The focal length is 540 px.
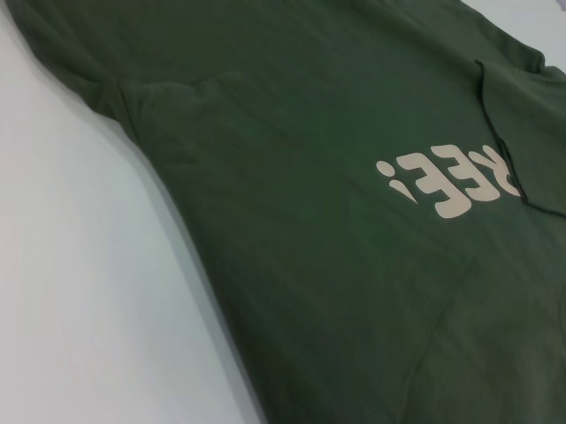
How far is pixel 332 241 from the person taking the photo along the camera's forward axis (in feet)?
0.92

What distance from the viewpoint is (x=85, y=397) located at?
18.8cm

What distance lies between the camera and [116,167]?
0.26 metres

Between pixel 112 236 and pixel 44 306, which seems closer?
pixel 44 306

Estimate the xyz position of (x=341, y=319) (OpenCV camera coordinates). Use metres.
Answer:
(0.030, 0.048, 0.250)

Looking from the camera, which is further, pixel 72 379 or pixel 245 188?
pixel 245 188

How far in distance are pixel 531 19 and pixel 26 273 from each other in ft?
2.31

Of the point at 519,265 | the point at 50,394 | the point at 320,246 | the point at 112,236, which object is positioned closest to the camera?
the point at 50,394

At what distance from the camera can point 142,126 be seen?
0.28 metres

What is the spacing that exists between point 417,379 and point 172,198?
0.466 ft

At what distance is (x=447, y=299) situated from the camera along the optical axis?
289mm

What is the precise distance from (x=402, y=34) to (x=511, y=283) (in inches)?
10.19

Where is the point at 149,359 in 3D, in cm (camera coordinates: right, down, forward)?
(-4.9, 5.5, 20.5)

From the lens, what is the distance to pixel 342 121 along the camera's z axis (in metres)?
0.36

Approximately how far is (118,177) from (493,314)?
20.9 centimetres

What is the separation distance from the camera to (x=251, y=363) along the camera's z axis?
22.1cm

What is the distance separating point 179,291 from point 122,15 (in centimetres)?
19.4

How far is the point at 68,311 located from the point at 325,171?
0.542 ft

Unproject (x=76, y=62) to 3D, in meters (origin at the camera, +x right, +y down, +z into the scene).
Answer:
(-0.105, -0.081, 0.285)

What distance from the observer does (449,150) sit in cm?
39.1

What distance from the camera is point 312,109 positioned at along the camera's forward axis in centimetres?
35.2

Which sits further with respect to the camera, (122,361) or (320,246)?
(320,246)

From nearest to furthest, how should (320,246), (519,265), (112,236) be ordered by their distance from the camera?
(112,236)
(320,246)
(519,265)
